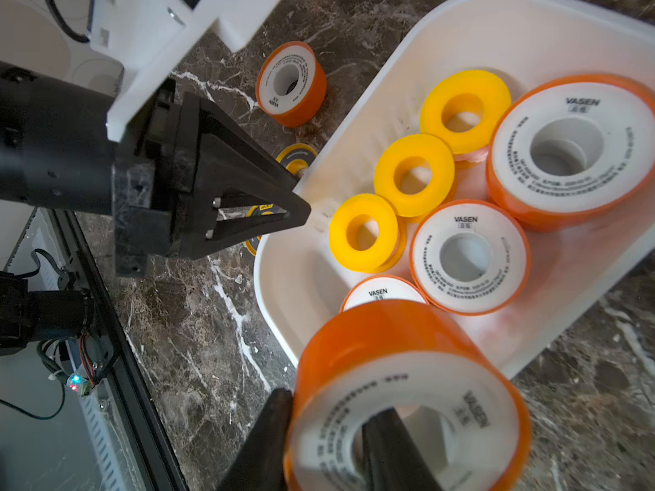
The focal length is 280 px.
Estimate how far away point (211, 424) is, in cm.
29.3
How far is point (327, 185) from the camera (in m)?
0.208
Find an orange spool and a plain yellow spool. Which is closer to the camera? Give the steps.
Orange spool: pixel (292, 77), depth ≈ 29.0 cm
Plain yellow spool: pixel (474, 91), depth ≈ 19.1 cm
Compare the depths: 19.1 < 29.0
Closer to the camera: plain yellow spool
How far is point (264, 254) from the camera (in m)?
0.207
